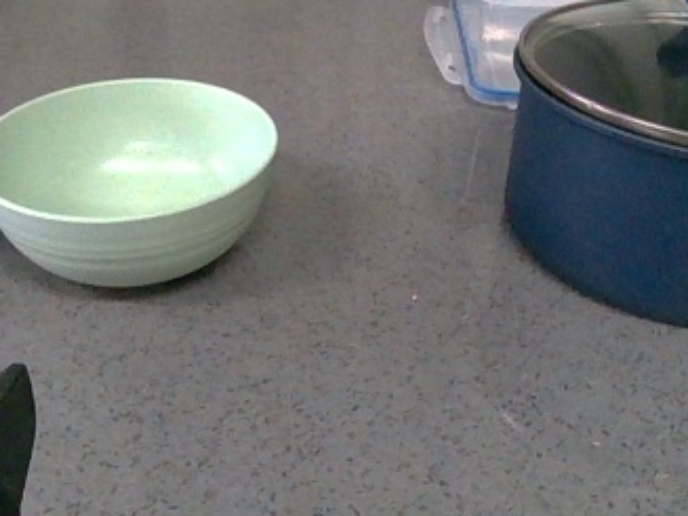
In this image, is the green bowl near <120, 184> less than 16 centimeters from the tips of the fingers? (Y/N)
N

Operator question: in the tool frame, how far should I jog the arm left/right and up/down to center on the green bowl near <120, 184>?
9.7 centimeters to the left / 13.8 centimeters down

